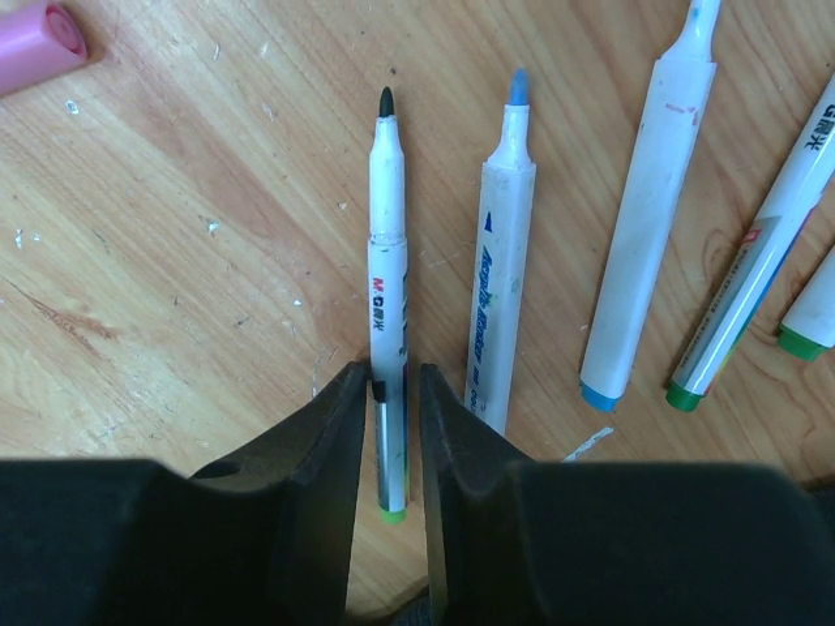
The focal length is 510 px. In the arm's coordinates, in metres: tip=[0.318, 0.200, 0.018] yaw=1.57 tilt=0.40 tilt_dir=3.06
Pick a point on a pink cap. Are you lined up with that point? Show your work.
Pink cap: at (42, 44)
Spot straight below the gripper: (391, 376)
Offset right in the image ~ -0.068 m
Offset up in the image ~ 0.087 m
Image right, in the arm's axes = (cos(yaw), sin(yaw)) = (cos(1.57), sin(1.57)) = (0.001, 1.000)
Image up, in the arm's axes = (-sin(yaw), cos(yaw)) = (-1.000, 0.001)
Move = offset right * image right + offset up * image up = -0.068 * (0.001, 1.000) + 0.087 * (-1.000, 0.001) = (-0.087, -0.068) m
New position = tip + move = (0.318, 0.200) + (-0.087, -0.068) = (0.231, 0.132) m
Length of the move = sqrt((-0.087)**2 + (-0.068)**2) = 0.110 m
Lined up (within 0.02 m)? 0.110 >= 0.02, so no
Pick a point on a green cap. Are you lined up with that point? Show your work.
Green cap: at (796, 344)
Spot straight below the gripper: (391, 376)
Offset right in the image ~ 0.113 m
Offset up in the image ~ 0.013 m
Image right, in the arm's axes = (cos(yaw), sin(yaw)) = (cos(1.57), sin(1.57)) = (0.001, 1.000)
Image up, in the arm's axes = (-sin(yaw), cos(yaw)) = (-1.000, 0.001)
Move = offset right * image right + offset up * image up = 0.113 * (0.001, 1.000) + 0.013 * (-1.000, 0.001) = (-0.013, 0.113) m
New position = tip + move = (0.318, 0.200) + (-0.013, 0.113) = (0.305, 0.313) m
Length of the move = sqrt((-0.013)**2 + 0.113**2) = 0.114 m
Lined up (within 0.02 m)? 0.114 >= 0.02, so no
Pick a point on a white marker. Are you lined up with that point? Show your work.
White marker: at (683, 72)
Spot straight below the gripper: (391, 376)
Offset right in the image ~ 0.064 m
Offset up in the image ~ 0.082 m
Image right, in the arm's axes = (cos(yaw), sin(yaw)) = (cos(1.57), sin(1.57)) = (0.001, 1.000)
Image up, in the arm's axes = (-sin(yaw), cos(yaw)) = (-1.000, 0.001)
Move = offset right * image right + offset up * image up = 0.064 * (0.001, 1.000) + 0.082 * (-1.000, 0.001) = (-0.082, 0.064) m
New position = tip + move = (0.318, 0.200) + (-0.082, 0.064) = (0.236, 0.264) m
Length of the move = sqrt((-0.082)**2 + 0.064**2) = 0.104 m
Lined up (within 0.02 m)? 0.104 >= 0.02, so no
